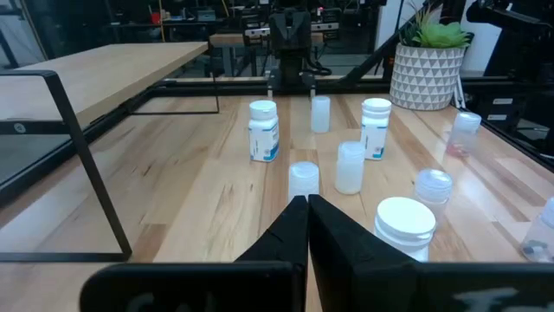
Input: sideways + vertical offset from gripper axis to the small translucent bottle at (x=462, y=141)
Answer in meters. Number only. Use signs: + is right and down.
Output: [0.262, 0.062]
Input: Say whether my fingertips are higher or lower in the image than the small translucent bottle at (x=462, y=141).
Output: lower
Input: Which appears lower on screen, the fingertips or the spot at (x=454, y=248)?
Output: the spot at (x=454, y=248)
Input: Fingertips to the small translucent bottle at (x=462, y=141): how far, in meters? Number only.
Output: 0.407
